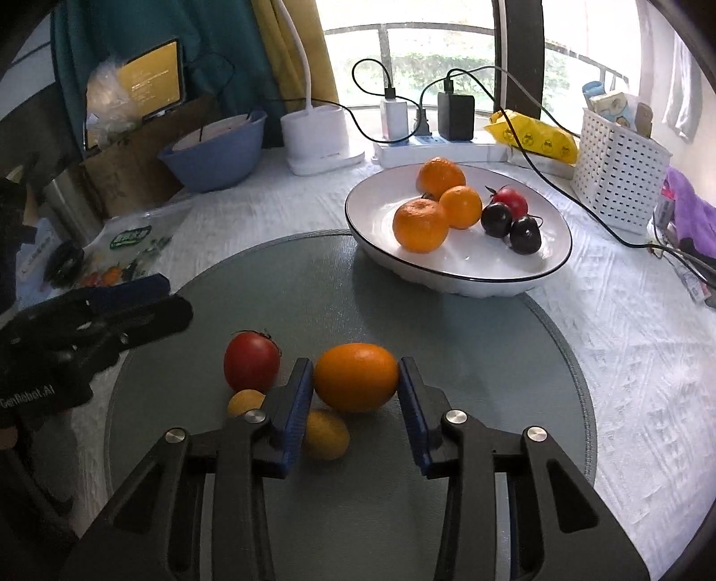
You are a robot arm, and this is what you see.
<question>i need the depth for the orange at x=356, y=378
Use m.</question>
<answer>0.104 meters.</answer>
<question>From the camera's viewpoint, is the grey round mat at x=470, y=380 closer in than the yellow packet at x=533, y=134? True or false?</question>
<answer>true</answer>
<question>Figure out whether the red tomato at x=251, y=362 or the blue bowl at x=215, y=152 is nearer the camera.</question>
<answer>The red tomato is nearer the lens.</answer>
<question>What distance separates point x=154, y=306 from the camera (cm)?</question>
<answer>Its depth is about 10.3 centimeters.</answer>
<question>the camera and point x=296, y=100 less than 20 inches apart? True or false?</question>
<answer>true</answer>
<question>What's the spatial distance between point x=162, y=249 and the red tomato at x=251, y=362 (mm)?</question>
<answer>Roughly 227 millimeters.</answer>
